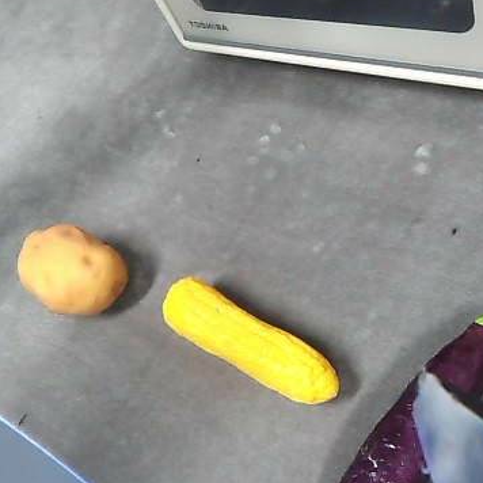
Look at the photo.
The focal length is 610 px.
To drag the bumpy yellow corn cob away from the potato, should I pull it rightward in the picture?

Yes.

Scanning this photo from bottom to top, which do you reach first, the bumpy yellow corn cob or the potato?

The bumpy yellow corn cob.

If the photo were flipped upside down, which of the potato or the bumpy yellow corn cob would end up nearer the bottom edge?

The potato.

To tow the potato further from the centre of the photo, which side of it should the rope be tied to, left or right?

Left.

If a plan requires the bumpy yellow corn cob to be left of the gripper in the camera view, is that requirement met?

No.

